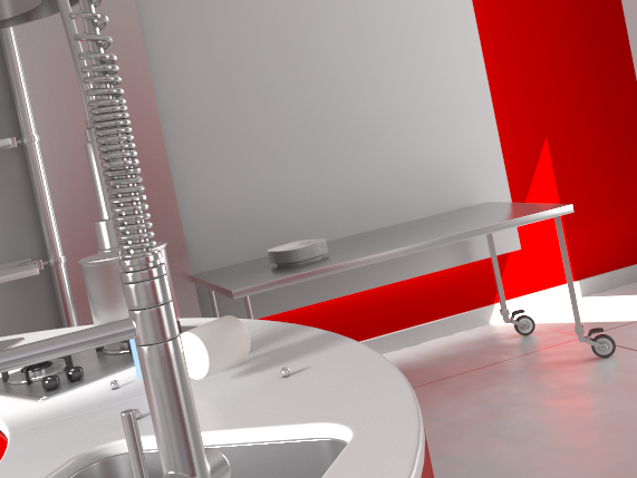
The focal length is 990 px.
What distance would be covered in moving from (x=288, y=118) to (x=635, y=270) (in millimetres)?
2295

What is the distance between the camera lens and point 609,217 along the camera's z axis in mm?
5650

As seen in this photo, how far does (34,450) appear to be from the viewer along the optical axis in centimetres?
147

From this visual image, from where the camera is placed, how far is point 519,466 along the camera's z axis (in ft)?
11.2

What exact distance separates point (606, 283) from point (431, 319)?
3.51ft

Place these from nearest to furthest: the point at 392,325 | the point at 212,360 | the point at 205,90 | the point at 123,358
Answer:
the point at 212,360
the point at 123,358
the point at 205,90
the point at 392,325

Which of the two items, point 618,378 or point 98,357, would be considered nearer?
point 98,357

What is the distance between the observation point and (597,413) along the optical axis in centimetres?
375

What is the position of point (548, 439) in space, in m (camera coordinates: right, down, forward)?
(0.80, 0.70, 3.59)

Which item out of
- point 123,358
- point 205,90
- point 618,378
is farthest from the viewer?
point 205,90

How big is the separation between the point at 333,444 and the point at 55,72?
327 centimetres

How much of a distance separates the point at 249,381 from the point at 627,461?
2034 mm

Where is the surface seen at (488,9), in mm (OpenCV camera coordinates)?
(914, -1240, 5333)

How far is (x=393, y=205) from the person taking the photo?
16.0ft

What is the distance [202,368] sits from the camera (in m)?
1.60

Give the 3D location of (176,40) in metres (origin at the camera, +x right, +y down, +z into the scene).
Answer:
(-0.65, -0.91, 4.46)

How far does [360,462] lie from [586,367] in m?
3.36

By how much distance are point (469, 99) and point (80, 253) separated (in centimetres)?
207

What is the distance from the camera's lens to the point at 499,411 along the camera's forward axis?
13.0ft

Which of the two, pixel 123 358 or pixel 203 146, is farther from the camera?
pixel 203 146

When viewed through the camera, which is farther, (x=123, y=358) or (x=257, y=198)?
(x=257, y=198)

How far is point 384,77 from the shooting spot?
15.8ft

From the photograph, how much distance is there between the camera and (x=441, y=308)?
5320 millimetres
